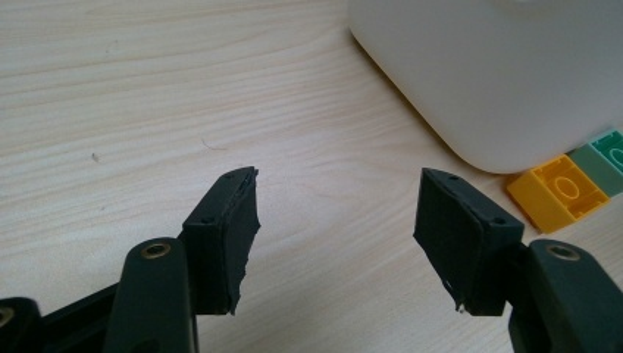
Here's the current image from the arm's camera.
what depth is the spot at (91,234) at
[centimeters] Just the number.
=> 13.5
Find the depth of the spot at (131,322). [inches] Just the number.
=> 1.9
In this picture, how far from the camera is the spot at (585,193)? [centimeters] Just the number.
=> 16.8
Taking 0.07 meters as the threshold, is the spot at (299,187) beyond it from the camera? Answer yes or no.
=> Yes
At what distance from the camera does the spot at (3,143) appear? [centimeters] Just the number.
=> 15.0
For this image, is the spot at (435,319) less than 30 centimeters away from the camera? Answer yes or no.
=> Yes
